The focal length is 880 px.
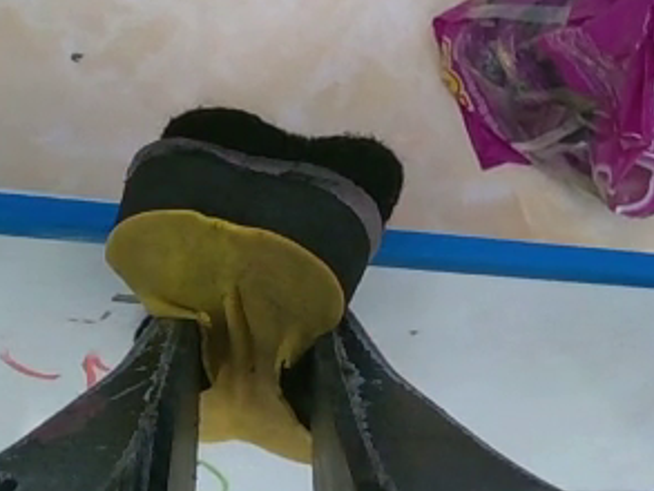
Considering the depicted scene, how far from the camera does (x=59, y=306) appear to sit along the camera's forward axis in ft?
0.529

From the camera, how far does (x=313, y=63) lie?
36.3cm

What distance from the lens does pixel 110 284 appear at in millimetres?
158

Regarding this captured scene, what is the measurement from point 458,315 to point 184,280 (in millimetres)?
61

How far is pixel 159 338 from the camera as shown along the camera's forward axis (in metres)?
0.120

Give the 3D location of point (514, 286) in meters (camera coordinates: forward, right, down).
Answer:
(0.158, 0.033, 0.007)

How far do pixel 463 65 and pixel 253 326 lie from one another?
0.259 m

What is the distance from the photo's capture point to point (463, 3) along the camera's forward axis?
0.373m

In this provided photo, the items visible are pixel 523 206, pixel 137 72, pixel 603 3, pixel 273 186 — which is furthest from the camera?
pixel 523 206

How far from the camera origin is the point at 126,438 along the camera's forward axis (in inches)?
3.44

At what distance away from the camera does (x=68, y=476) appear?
0.252 feet

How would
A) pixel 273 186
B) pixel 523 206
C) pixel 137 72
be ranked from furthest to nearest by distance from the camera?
pixel 523 206
pixel 137 72
pixel 273 186

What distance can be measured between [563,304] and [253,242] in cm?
7.4

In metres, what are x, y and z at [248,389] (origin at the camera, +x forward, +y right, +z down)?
(0.134, -0.012, 0.022)

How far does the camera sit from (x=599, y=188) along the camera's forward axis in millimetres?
339

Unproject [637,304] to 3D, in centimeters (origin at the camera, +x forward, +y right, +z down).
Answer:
(16.8, 5.8, 1.1)

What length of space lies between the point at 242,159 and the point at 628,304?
0.283 ft

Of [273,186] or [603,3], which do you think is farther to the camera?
[603,3]

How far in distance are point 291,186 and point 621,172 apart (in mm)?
224

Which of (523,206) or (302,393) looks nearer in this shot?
(302,393)

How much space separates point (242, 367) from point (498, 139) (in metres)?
0.268

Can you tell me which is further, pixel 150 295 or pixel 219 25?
pixel 219 25

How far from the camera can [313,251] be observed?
114mm
